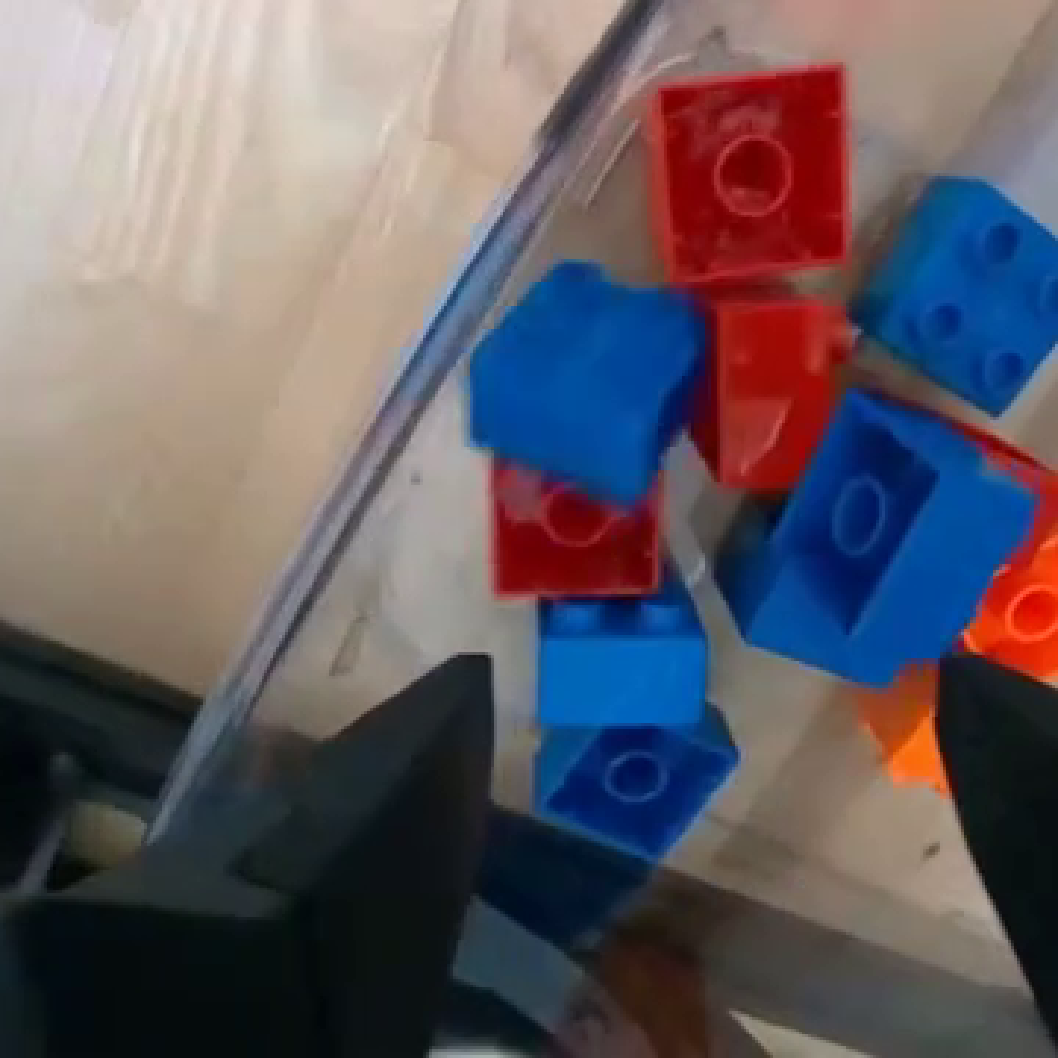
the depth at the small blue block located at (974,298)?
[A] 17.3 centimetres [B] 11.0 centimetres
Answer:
A
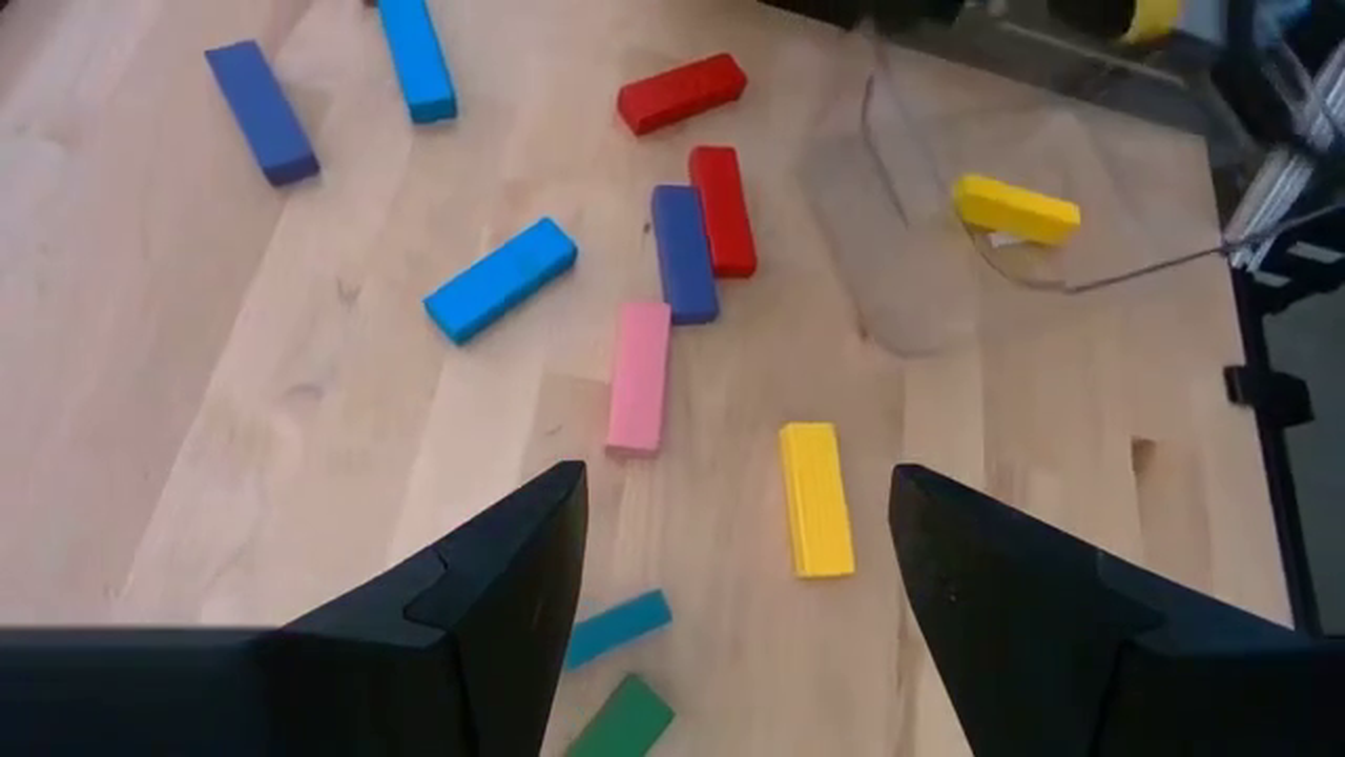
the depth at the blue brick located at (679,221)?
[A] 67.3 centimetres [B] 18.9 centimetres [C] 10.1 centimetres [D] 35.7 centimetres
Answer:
D
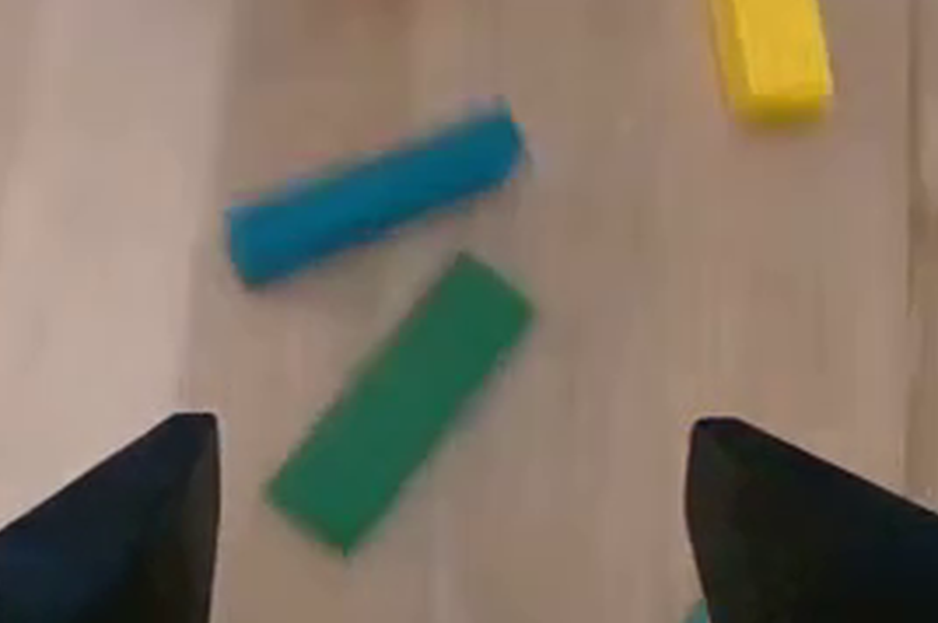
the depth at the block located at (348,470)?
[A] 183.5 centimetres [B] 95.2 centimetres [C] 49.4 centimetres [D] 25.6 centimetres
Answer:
D
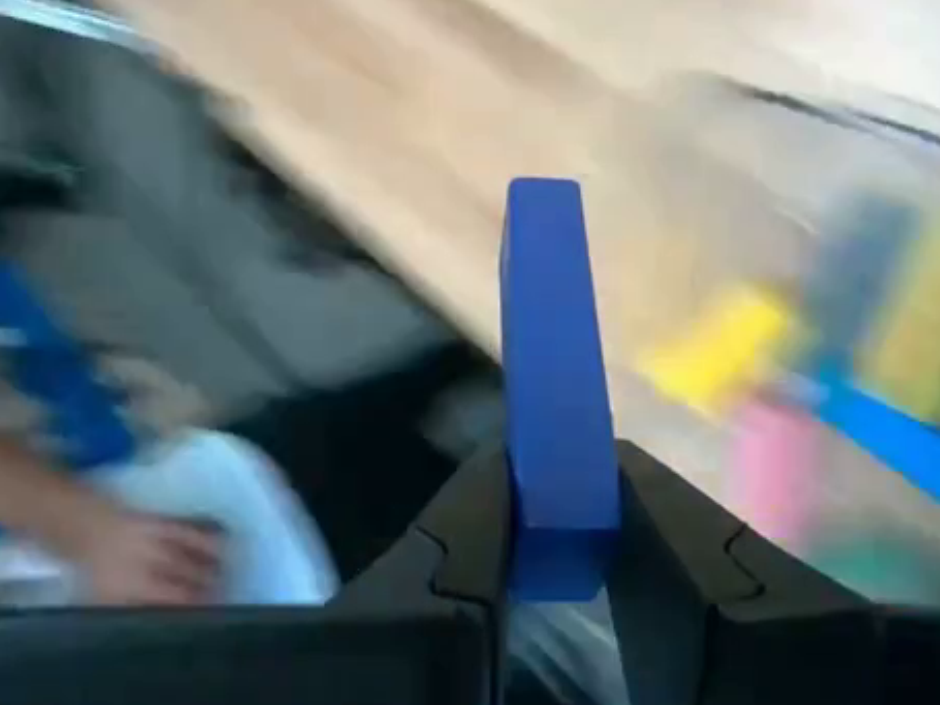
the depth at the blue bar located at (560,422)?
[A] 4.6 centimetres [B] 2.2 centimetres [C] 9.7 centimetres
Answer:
C
